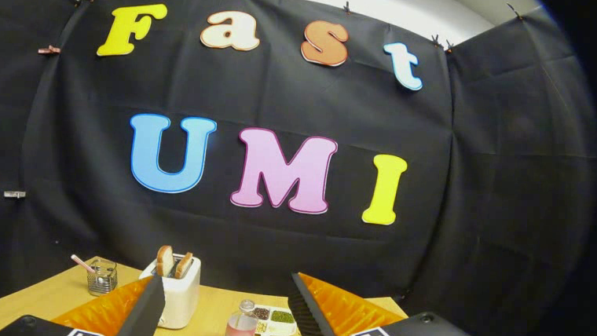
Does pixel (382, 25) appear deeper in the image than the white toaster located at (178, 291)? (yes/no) Yes
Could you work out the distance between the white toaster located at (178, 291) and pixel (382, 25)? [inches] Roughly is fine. They're about 58 in apart.
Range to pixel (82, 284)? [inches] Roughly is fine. It's about 18 in away.
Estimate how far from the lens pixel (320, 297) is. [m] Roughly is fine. Approximately 0.11 m.
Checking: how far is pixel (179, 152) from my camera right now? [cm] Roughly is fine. The camera is 80 cm from pixel (179, 152).
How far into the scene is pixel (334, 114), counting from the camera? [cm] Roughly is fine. The depth is 96 cm.
